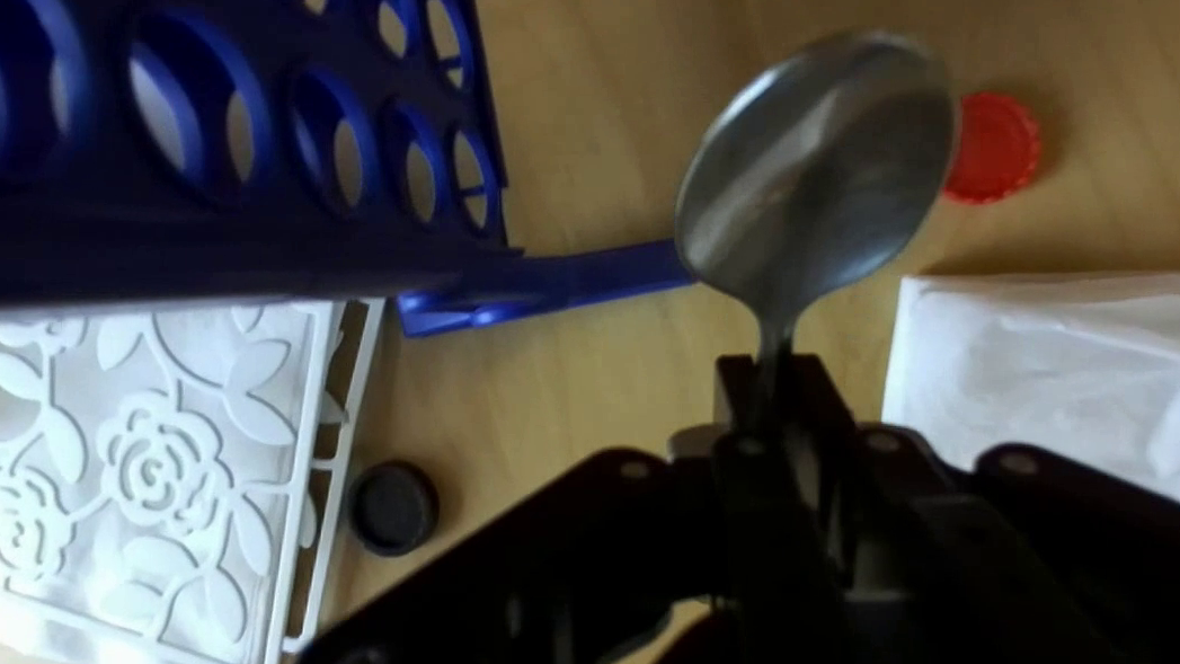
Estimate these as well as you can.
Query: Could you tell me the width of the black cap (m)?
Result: 0.032 metres
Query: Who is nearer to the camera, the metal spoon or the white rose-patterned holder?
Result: the metal spoon
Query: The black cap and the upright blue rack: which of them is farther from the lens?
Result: the black cap
